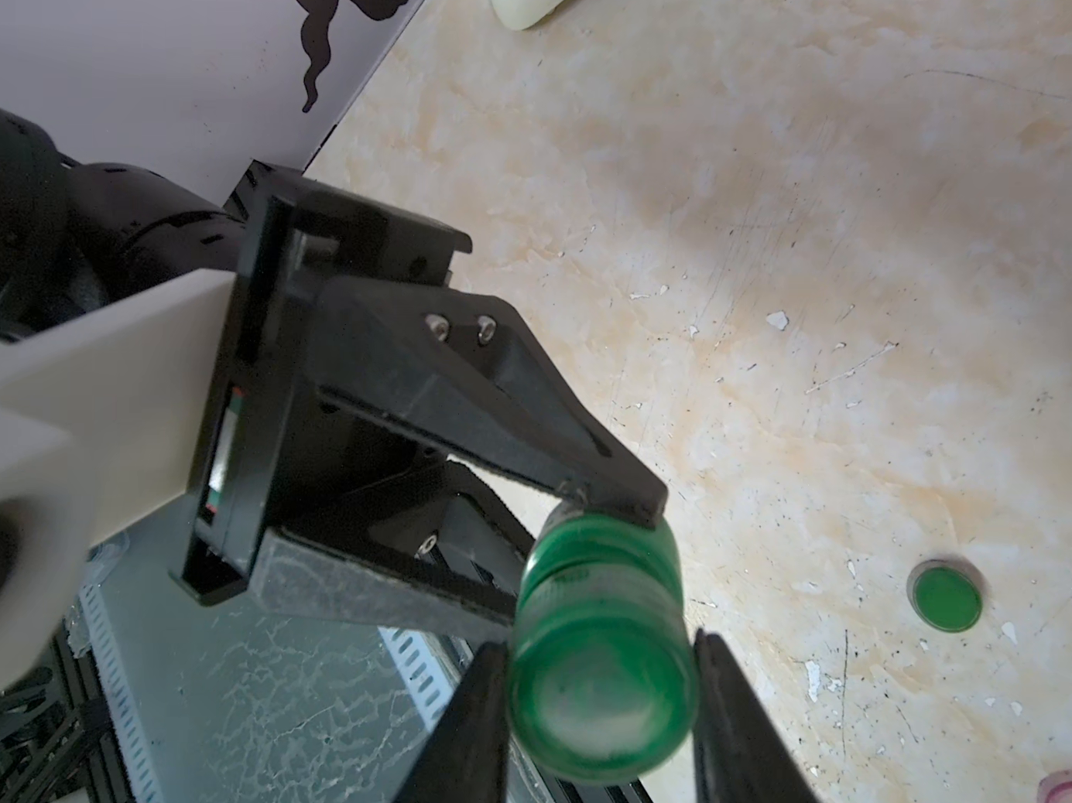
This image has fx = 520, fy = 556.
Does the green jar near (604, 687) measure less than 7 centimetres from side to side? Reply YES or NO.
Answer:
YES
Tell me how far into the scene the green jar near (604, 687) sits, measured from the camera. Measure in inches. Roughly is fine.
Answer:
3 inches
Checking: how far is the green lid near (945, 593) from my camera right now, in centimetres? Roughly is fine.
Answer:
28 centimetres
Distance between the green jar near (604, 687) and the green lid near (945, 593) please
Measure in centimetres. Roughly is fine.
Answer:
28 centimetres
